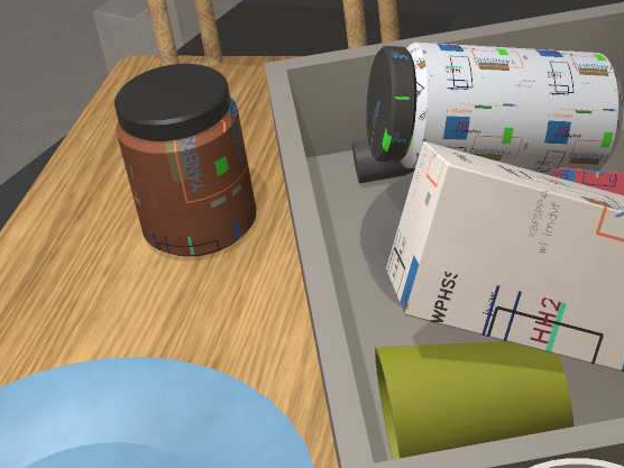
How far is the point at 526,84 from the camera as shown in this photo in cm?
69.8

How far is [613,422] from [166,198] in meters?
0.327

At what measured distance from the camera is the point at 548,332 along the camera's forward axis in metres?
0.548

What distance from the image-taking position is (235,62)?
0.967m

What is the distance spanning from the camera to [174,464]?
622 mm

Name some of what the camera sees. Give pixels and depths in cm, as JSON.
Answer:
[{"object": "box", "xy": [577, 271], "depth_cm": 54.3}, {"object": "jar", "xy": [185, 159], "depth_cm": 71.6}, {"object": "cup", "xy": [468, 394], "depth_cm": 55.0}]

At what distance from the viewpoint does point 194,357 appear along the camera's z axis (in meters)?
0.692

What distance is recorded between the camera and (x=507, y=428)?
552mm

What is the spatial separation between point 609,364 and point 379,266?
18.8cm

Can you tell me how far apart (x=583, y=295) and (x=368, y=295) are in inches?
7.46

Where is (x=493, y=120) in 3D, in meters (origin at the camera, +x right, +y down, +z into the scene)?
(0.106, -0.066, 0.695)

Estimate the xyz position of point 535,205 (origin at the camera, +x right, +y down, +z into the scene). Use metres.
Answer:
(0.101, -0.013, 0.537)

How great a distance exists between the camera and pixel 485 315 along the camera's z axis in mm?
546

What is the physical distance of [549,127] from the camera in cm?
70.1
